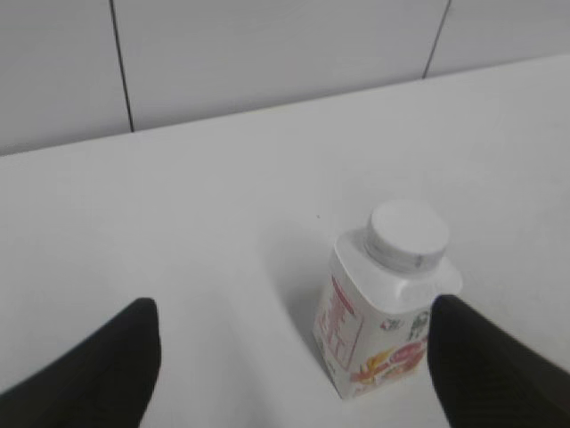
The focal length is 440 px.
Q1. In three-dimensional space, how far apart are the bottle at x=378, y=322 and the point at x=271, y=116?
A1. about 308 millimeters

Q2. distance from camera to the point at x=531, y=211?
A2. about 393 millimeters

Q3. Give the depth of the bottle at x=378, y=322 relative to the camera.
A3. about 211 millimeters

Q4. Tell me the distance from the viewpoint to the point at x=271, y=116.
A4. about 474 millimeters

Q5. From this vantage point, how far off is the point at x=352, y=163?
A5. about 425 millimeters

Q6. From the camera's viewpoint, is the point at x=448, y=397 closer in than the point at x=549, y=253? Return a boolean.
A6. true

